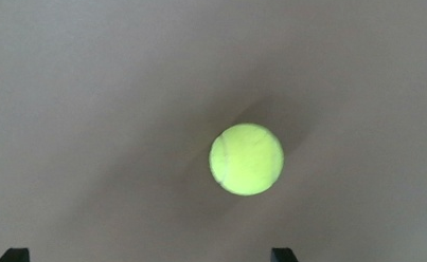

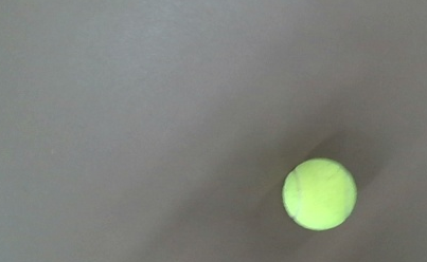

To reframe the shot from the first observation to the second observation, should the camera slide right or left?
left
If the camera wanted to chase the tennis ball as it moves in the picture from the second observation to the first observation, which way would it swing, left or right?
left
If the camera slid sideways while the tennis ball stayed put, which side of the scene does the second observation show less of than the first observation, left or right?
right
